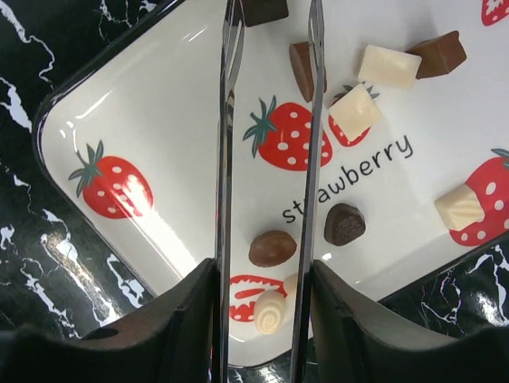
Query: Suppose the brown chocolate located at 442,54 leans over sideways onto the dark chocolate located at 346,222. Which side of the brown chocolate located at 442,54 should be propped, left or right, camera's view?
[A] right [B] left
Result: B
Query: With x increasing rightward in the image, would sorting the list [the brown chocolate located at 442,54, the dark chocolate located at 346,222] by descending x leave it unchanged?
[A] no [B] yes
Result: B
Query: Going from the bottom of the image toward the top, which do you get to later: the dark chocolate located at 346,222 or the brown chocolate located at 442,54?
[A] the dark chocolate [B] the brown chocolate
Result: B
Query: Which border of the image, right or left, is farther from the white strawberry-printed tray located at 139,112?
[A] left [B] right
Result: B
